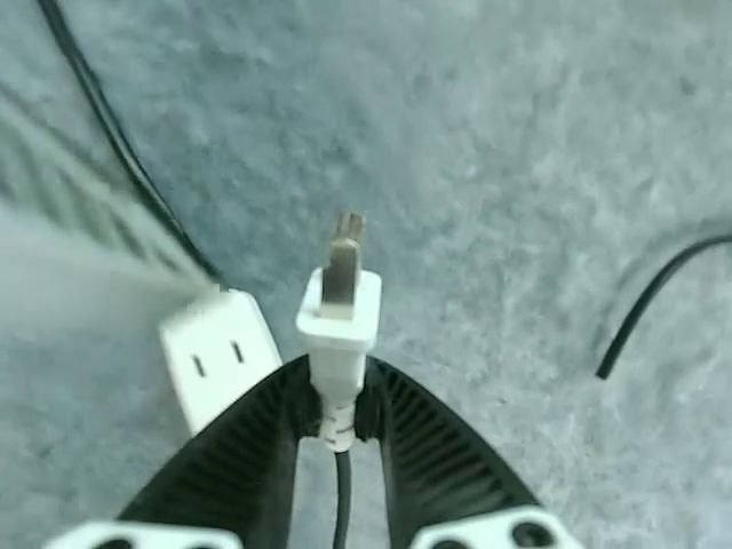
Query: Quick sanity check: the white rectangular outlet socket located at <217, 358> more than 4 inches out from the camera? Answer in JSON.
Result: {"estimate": true}
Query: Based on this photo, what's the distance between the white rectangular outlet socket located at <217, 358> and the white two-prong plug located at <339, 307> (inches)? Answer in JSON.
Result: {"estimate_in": 2.9}
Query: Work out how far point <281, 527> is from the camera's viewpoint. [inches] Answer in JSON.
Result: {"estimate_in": 3.6}
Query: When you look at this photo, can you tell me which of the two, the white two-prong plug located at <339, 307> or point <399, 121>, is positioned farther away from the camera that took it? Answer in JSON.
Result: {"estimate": "point <399, 121>"}
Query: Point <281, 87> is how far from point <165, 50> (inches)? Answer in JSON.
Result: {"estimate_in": 1.6}
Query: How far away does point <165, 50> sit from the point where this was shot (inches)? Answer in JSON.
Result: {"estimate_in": 6.7}
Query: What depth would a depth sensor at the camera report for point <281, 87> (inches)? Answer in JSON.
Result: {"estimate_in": 6.8}
